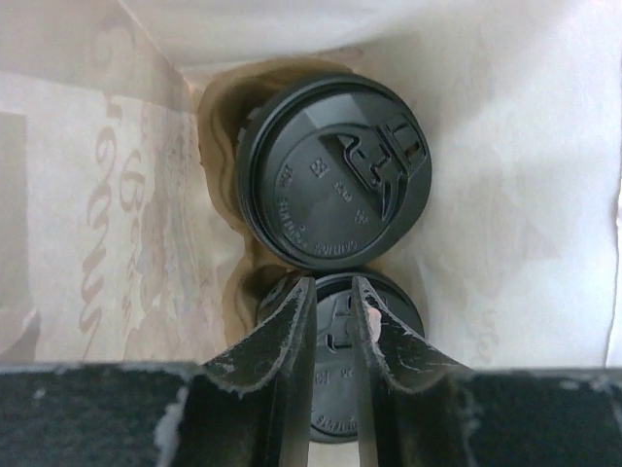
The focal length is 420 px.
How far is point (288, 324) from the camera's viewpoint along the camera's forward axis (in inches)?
3.94

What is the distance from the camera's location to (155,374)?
3.5cm

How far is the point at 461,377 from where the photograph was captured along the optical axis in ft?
0.106

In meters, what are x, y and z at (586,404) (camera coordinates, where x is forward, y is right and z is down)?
(0.030, 0.021, 0.013)

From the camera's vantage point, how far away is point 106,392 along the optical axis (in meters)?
0.033

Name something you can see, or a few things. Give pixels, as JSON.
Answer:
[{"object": "white paper bag", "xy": [522, 146]}, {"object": "brown pulp carrier", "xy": [216, 117]}]

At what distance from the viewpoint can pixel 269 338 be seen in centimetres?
9.2

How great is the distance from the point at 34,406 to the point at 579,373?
42 mm

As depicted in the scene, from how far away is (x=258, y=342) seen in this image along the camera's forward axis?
0.295 ft

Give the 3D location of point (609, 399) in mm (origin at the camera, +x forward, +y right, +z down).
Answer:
(30, 23, 13)

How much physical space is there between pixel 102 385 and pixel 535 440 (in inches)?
1.29

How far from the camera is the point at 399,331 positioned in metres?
0.095

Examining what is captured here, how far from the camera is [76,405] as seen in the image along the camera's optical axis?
0.033 metres
